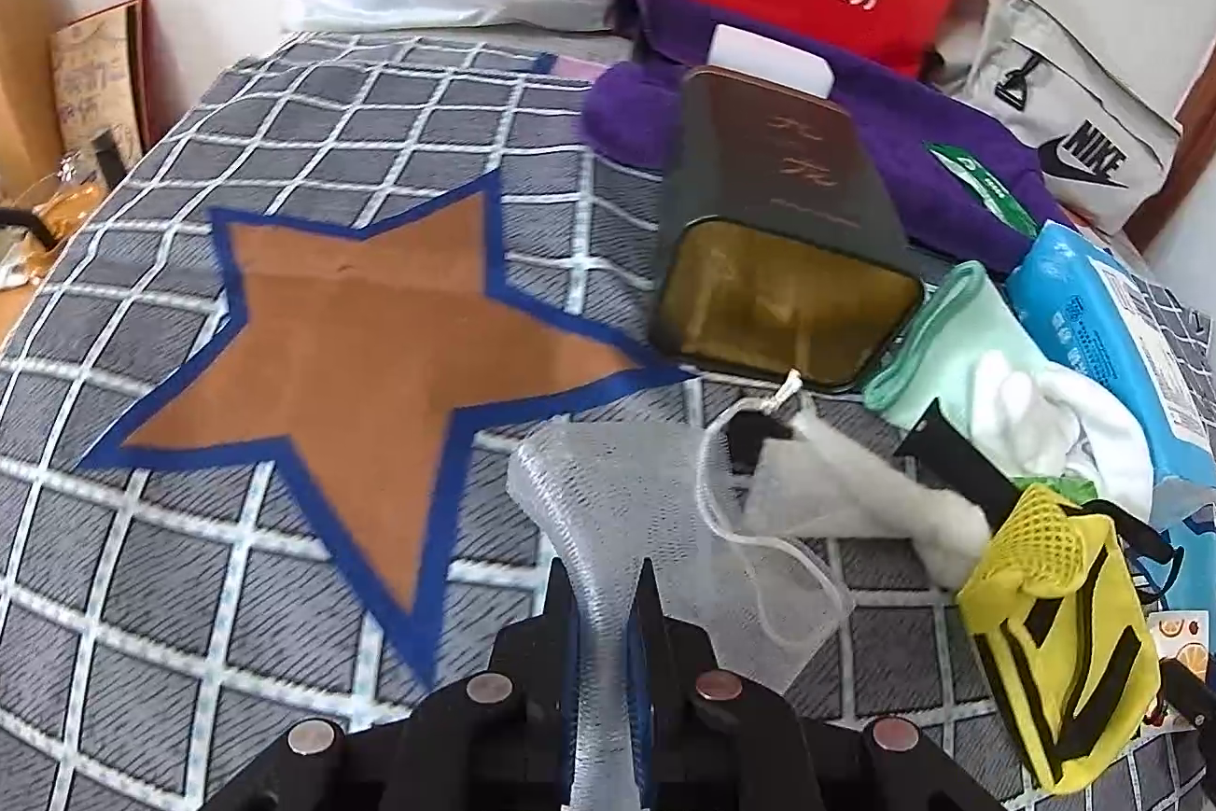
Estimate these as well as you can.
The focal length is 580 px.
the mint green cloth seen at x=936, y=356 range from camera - 7.3 inches.
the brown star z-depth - 6.7 inches.
